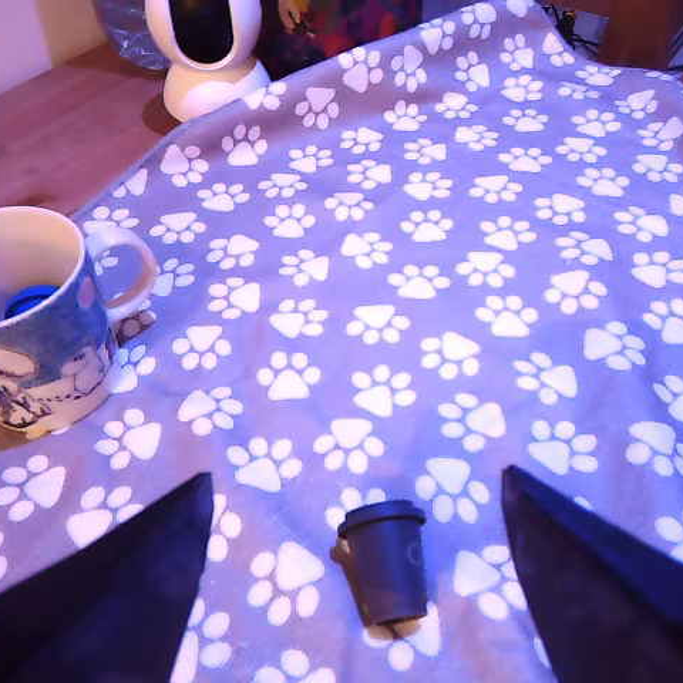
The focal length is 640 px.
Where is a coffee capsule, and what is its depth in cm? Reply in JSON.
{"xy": [387, 558], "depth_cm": 24.3}
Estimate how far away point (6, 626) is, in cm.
6.6
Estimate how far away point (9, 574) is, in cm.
27.0
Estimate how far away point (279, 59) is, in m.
0.502
